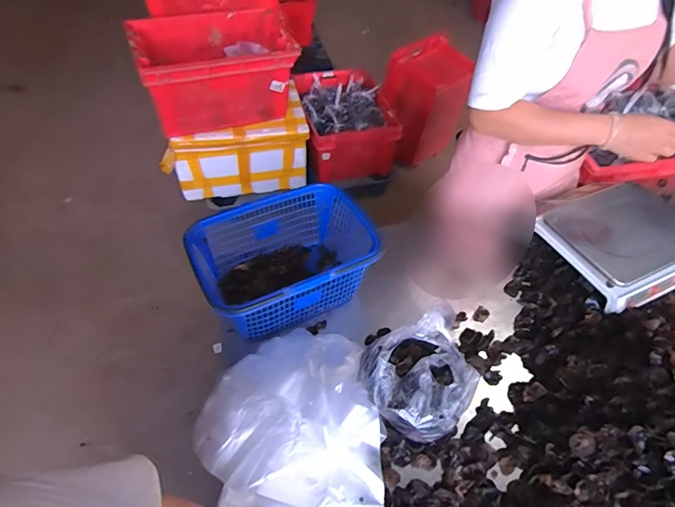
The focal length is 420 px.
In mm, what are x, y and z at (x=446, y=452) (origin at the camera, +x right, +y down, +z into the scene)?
(183, 334, 698)

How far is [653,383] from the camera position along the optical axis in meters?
0.68

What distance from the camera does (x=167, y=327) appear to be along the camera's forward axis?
1.72 metres

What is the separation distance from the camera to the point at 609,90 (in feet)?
2.80

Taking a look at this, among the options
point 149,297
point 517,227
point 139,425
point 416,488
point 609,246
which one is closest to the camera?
point 416,488

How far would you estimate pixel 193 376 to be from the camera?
157.7cm

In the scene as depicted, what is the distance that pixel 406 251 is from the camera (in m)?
1.02

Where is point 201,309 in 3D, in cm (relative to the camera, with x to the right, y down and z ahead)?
(-56.9, 23.4, 174.4)

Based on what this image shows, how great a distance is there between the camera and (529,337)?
33.02 inches

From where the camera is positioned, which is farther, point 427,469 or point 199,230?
point 199,230

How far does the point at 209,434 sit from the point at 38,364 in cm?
134.7

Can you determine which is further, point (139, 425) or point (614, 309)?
point (139, 425)

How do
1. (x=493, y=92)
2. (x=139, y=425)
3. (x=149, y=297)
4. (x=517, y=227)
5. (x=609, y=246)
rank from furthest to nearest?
(x=149, y=297) > (x=139, y=425) > (x=517, y=227) > (x=609, y=246) > (x=493, y=92)

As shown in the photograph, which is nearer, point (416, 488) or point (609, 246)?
point (416, 488)

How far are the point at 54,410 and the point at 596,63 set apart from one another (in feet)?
6.31

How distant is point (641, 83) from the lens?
3.036 ft

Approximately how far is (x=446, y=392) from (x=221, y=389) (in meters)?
0.38

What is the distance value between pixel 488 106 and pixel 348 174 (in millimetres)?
1330

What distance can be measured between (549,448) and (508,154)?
62.8 centimetres

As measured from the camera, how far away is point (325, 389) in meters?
0.70

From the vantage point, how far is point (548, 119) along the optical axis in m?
0.89

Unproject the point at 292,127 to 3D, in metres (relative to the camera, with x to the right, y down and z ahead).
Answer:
(-0.209, -0.585, 1.925)

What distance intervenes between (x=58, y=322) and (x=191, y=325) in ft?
1.76
